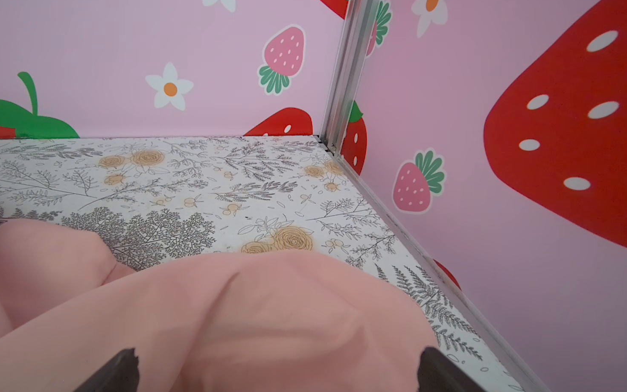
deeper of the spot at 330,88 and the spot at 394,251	the spot at 330,88
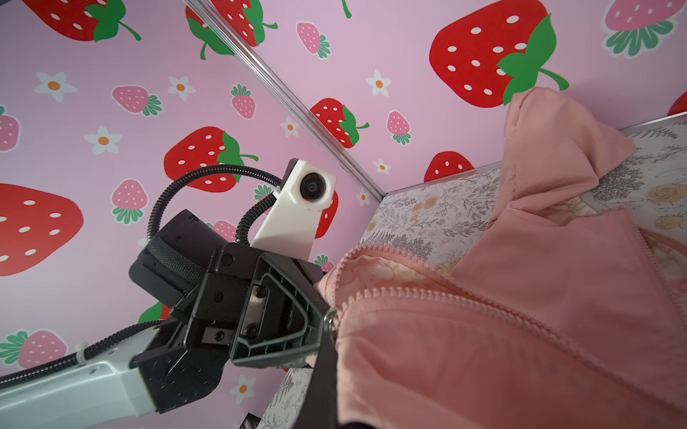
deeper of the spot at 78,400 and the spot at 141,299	the spot at 141,299
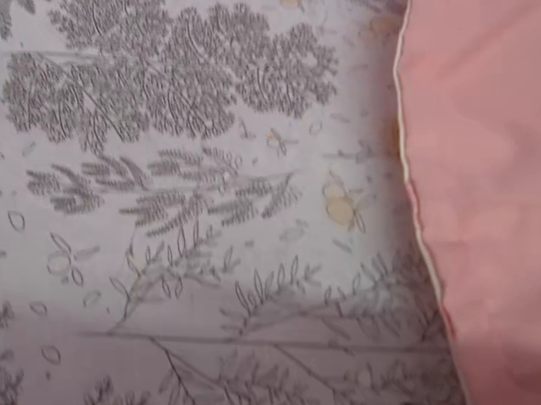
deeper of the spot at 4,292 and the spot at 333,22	the spot at 333,22
